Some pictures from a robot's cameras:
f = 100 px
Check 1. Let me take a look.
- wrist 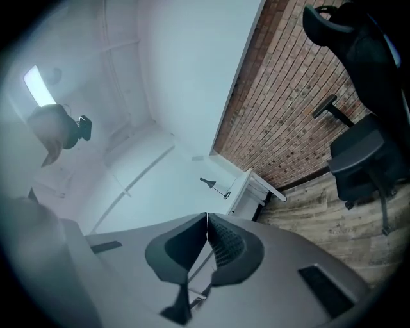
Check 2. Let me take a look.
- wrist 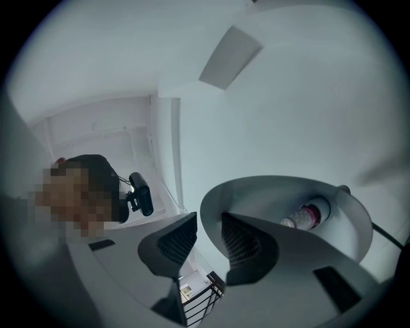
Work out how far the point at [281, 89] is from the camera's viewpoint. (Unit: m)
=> 0.20 metres
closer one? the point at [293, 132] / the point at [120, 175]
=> The point at [293, 132]
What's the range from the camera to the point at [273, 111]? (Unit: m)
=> 0.24 metres
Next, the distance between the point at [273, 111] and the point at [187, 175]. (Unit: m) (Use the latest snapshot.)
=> 0.75 metres
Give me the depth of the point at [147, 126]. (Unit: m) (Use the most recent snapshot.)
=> 1.36 metres
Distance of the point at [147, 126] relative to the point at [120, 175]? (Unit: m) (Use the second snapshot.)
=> 1.00 metres
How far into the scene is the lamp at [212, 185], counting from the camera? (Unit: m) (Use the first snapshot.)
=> 1.35 metres
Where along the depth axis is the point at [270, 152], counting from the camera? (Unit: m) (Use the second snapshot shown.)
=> 0.28 metres
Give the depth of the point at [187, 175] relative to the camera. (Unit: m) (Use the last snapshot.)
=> 0.83 metres
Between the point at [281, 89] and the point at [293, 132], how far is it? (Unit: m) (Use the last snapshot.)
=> 0.13 metres
